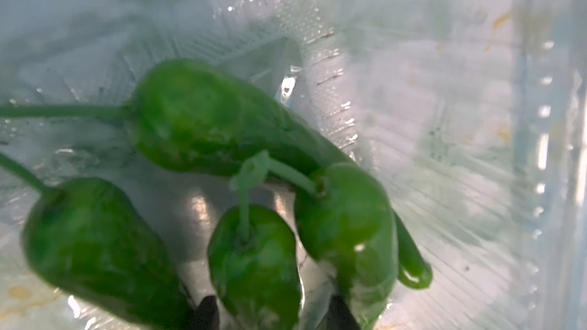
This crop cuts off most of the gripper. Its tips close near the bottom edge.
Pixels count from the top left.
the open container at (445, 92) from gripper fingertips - 0.090 metres.
